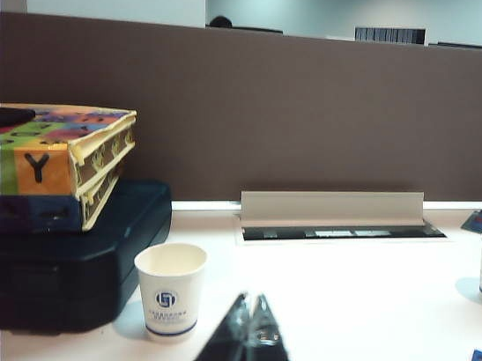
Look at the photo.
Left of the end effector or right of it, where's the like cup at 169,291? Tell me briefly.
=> Should be left.
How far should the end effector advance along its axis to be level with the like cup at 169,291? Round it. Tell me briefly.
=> 21 cm more.
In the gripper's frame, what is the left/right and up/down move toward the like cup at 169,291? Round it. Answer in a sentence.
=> The gripper should go 11 cm left and 24 cm down.
